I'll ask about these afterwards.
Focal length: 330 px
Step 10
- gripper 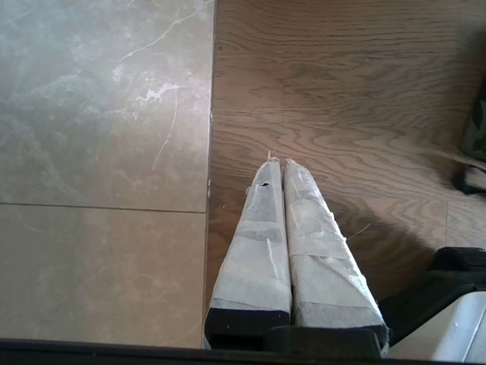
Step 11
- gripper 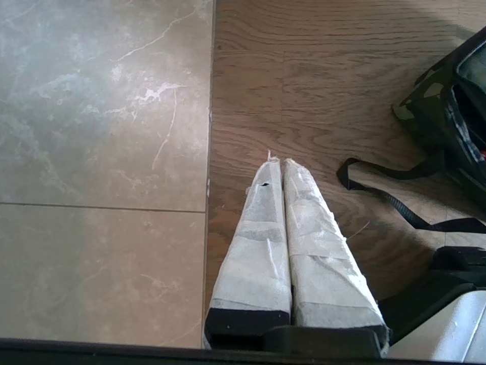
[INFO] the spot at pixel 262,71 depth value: 597 millimetres
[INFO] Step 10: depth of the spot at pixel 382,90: 585 millimetres
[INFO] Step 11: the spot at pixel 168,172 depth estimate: 603 millimetres
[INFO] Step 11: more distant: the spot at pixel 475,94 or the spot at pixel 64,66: the spot at pixel 64,66
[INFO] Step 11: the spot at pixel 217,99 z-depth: 602 millimetres
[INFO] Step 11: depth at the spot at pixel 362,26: 585 millimetres
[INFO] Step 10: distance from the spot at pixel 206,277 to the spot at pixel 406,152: 428 millimetres
